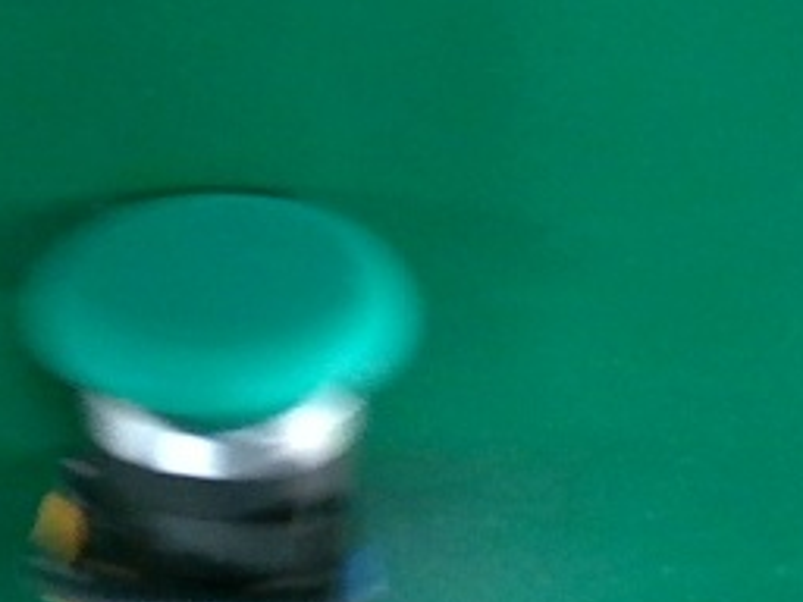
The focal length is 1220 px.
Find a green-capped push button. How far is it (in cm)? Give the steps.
Position in the image: (214, 311)
Opposite edges: (26, 311), (415, 311)
Apparent size = 415 - 26 = 389 px
Real size ≈ 4.8 cm
Depth = focal length * real size / apparent size = 1220 * 4.8 / 389 = 15.1 cm
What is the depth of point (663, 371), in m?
0.161
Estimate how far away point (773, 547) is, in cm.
17.5
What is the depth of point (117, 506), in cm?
15.2
